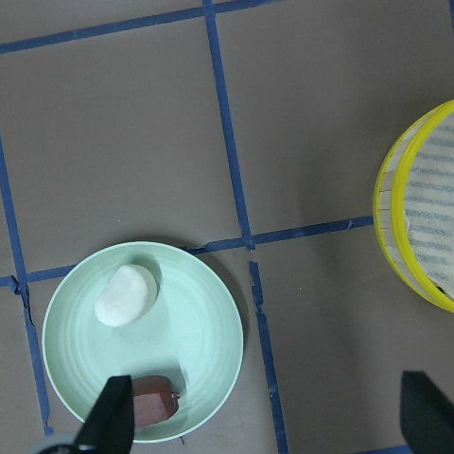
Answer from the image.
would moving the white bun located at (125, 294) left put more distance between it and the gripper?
Yes
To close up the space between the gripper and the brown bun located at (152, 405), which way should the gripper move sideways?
Left
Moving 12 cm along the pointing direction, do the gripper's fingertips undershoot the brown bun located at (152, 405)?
Yes
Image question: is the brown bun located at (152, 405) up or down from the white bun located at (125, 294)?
Down
